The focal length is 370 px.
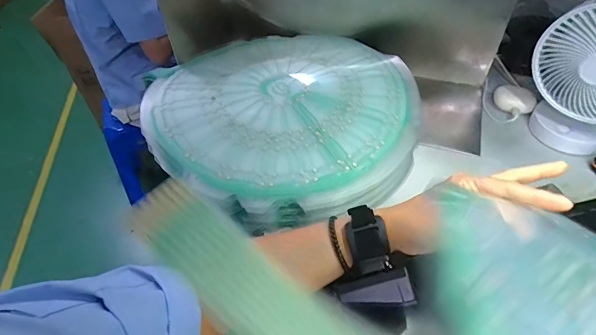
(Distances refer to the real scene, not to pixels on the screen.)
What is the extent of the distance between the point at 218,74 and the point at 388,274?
38.1 centimetres

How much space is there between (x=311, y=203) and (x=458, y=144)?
284 millimetres

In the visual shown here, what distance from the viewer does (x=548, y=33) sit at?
45.1 cm

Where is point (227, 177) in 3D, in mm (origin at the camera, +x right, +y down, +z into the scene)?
(-80, 11, 417)

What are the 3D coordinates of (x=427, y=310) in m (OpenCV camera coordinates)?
(0.107, 0.119, 0.305)

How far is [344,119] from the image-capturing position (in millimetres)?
471

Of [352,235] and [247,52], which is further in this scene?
[247,52]

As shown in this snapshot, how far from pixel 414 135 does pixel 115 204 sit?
5.626ft

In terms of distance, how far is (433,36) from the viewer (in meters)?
0.584

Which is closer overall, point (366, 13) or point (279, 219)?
point (279, 219)

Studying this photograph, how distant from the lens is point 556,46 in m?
0.454

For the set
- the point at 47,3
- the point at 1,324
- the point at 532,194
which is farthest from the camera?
the point at 47,3

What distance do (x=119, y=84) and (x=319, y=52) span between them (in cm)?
81.1

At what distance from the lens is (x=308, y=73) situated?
0.537m

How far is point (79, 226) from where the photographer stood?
1740 mm

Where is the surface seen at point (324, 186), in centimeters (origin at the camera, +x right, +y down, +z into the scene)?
(3.0, 2.1, 41.9)

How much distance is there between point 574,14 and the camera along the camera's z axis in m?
0.421

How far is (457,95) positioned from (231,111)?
38.1 centimetres

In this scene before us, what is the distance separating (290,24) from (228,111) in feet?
0.791

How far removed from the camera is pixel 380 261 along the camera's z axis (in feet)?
1.084

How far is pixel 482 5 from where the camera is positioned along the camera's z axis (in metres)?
0.523

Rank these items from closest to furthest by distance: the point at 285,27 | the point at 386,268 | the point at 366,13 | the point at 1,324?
the point at 1,324 < the point at 386,268 < the point at 366,13 < the point at 285,27

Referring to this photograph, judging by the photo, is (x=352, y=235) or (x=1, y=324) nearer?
(x=1, y=324)
